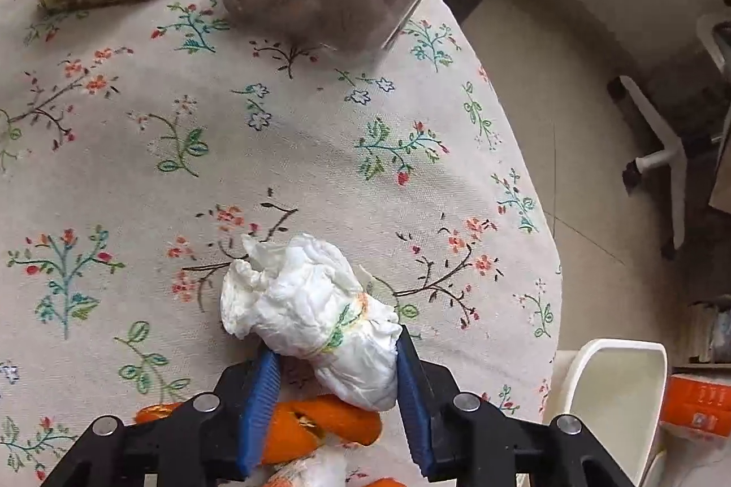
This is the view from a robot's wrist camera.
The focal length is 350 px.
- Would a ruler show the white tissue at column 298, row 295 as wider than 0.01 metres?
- yes
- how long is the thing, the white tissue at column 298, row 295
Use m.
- 0.061 metres
